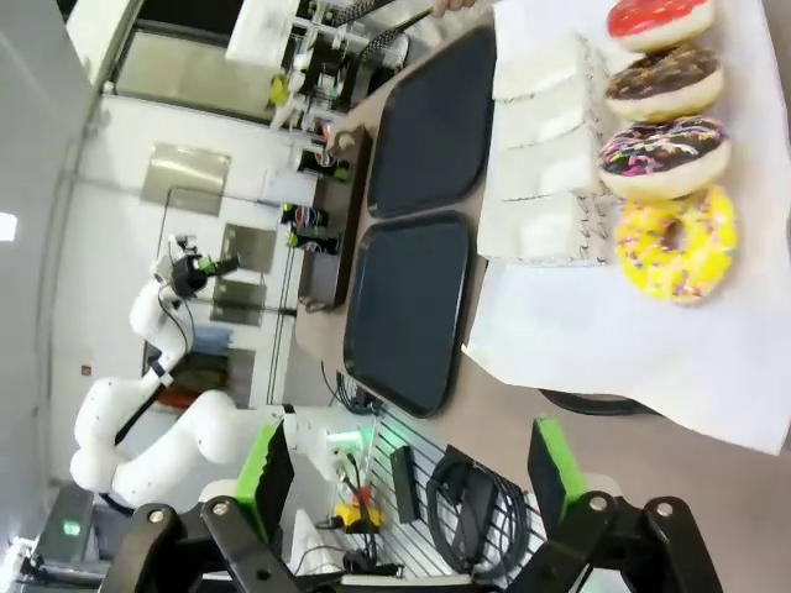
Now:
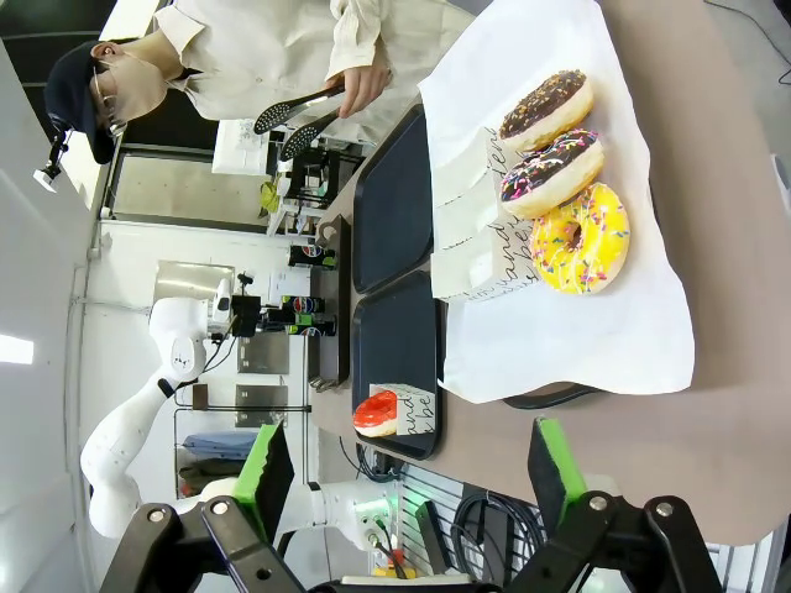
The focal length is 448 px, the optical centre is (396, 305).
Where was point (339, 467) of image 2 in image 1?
[309, 377]
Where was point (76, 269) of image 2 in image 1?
[69, 144]
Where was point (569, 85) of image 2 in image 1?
[704, 64]
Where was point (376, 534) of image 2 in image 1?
[345, 467]
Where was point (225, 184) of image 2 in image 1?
[236, 72]
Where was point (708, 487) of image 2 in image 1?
[741, 542]
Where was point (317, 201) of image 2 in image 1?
[327, 101]
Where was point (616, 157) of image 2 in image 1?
[736, 159]
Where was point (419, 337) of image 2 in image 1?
[439, 284]
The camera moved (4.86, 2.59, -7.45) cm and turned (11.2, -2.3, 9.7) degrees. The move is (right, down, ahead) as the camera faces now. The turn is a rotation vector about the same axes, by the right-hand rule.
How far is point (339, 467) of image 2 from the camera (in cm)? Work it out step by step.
Match in image 1: (309, 377)
Lens distortion: too large to triangulate
Depth by eye ≈ 432.2 cm
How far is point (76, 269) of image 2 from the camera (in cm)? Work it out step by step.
Match in image 1: (69, 144)
Lens distortion: too large to triangulate
Depth by eye ≈ 335.9 cm
